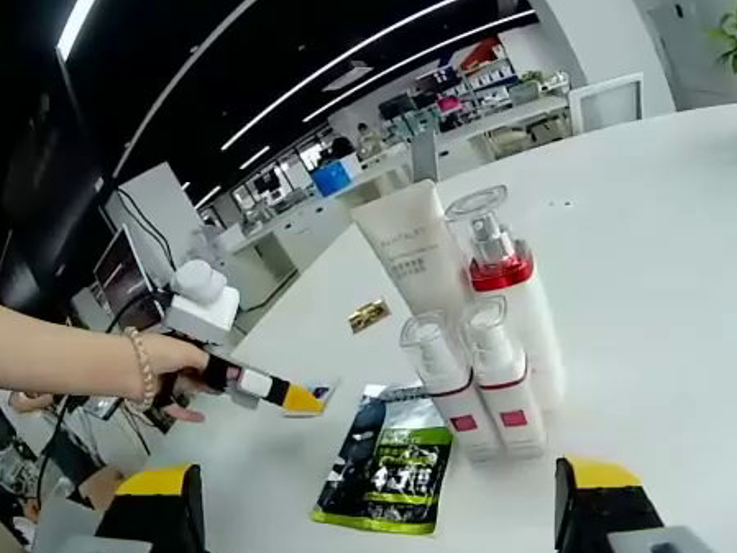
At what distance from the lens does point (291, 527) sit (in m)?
0.24

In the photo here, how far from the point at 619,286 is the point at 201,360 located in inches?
16.51

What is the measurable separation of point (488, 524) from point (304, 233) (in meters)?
2.96

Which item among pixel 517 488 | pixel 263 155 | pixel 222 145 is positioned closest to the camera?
pixel 517 488

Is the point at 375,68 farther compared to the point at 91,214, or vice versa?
the point at 375,68

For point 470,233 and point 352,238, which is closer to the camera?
point 470,233

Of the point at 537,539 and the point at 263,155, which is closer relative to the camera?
the point at 537,539

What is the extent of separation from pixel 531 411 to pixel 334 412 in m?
0.24

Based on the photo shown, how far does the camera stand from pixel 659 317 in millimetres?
223

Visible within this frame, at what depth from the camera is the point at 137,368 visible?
240 millimetres

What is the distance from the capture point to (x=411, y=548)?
0.18 meters

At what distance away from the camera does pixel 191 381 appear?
12.12 inches

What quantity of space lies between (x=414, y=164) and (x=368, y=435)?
2175 mm

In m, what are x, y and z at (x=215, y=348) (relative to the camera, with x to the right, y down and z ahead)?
(-0.155, 0.070, 0.321)

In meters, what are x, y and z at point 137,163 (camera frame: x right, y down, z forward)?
(-3.063, -1.595, 3.695)

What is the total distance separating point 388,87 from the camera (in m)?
5.11

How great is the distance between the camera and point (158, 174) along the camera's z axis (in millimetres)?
3958

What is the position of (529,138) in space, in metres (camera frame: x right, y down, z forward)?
(1.872, -1.682, 3.567)

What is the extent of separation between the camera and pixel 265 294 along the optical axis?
379.0 cm

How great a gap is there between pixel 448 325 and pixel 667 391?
17.6 centimetres

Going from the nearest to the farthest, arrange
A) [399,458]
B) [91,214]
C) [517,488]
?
[517,488] < [399,458] < [91,214]

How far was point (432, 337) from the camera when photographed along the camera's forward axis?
178 millimetres

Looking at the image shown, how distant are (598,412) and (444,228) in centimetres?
17.1
